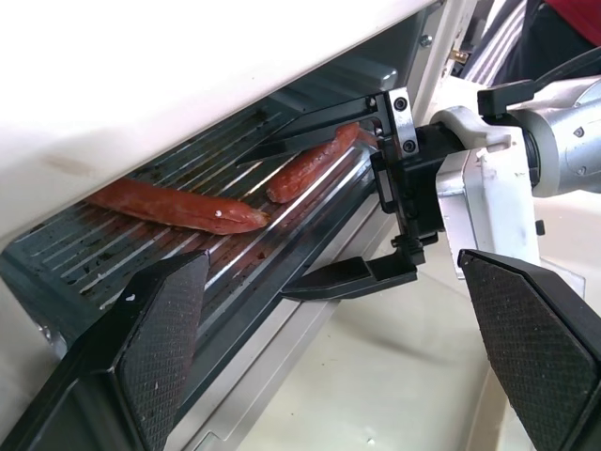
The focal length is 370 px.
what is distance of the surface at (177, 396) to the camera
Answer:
Approx. 7.8 centimetres.
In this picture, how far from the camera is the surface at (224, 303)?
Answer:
Approx. 20.1 centimetres.
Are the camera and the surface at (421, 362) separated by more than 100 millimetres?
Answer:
Yes.
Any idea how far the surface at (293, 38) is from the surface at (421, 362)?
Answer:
Approx. 20.7 centimetres.
